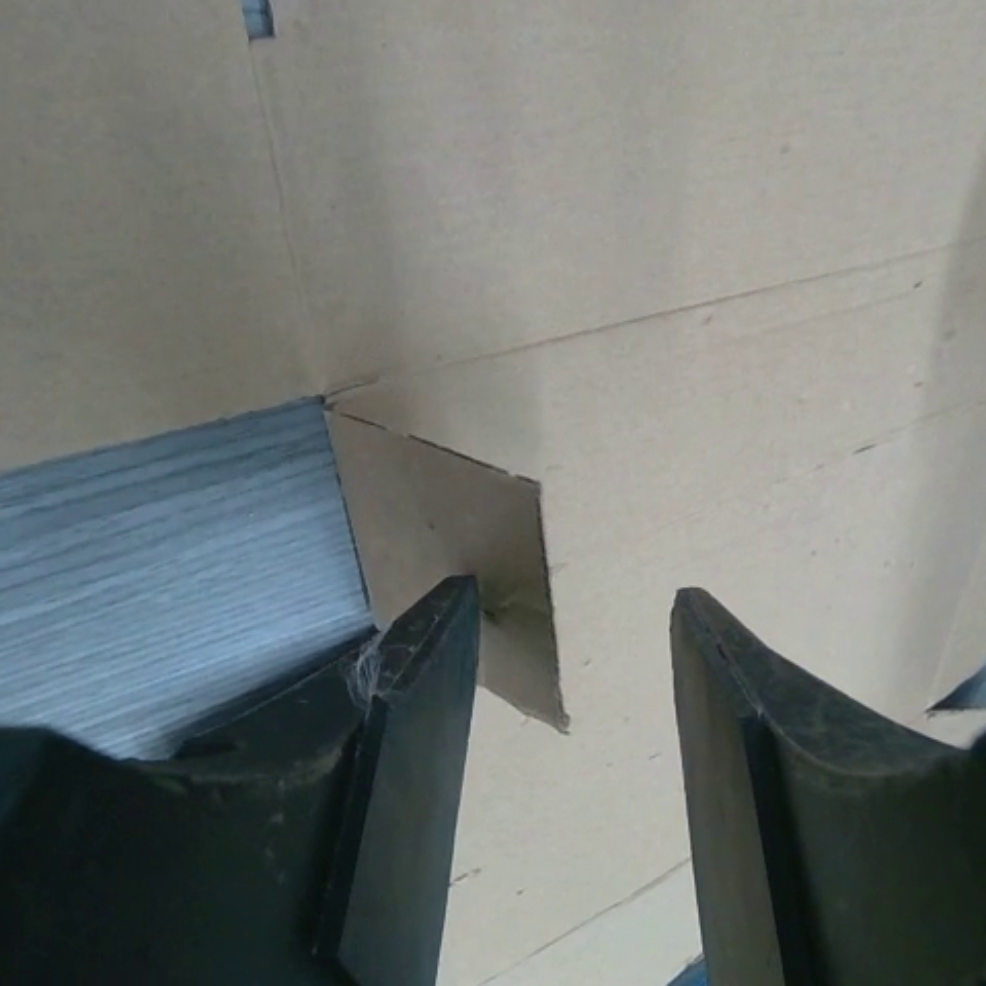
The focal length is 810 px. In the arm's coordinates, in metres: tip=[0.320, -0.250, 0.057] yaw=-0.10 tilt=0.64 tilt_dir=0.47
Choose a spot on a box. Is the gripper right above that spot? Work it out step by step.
Box: at (662, 296)
Spot straight below the gripper: (458, 478)
Gap right in the picture ≈ 0.053 m
Gap up in the picture ≈ 0.034 m
Picture right, in the arm's axes = (cos(yaw), sin(yaw)) = (cos(-0.10), sin(-0.10)) = (0.995, -0.100)
Picture up, in the arm's axes = (-sin(yaw), cos(yaw)) = (0.100, 0.995)
Move = gap right × picture right + gap up × picture up = 0.053 × (0.995, -0.100) + 0.034 × (0.100, 0.995) = (0.056, 0.029) m
Target = tip + move = (0.320, -0.250) + (0.056, 0.029) = (0.376, -0.221) m
Distance to move = √(0.056² + 0.029²) = 0.063 m
Lined up (within 0.02 m)? 0.063 ≥ 0.02, so no
